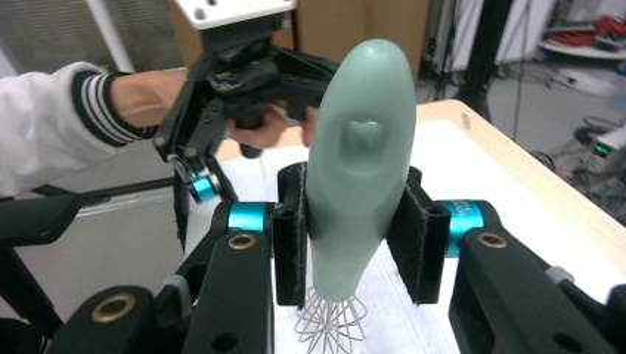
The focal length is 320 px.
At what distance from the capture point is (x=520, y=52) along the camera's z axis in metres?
2.17

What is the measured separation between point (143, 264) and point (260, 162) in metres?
0.92

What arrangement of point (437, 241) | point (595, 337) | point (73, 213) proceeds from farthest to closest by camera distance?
point (73, 213) > point (437, 241) > point (595, 337)

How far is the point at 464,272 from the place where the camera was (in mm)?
69

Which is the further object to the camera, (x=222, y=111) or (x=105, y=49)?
(x=105, y=49)

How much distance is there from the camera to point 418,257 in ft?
0.27

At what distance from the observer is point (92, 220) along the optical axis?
4.664ft

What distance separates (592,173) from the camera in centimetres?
142.0

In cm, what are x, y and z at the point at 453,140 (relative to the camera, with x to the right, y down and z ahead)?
(26.0, -6.5, 58.9)

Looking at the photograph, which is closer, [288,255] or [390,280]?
[288,255]

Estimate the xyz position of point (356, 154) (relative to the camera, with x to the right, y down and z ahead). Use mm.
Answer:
(11, -5, 79)

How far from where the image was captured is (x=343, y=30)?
1.79 meters

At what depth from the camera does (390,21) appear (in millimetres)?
1828

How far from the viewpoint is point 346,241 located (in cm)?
9.6

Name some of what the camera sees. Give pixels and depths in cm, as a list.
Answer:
- handle [358,183]: 8.0 cm

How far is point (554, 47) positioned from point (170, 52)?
2731 mm

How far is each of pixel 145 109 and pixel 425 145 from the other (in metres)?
0.46

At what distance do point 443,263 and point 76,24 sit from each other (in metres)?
2.47
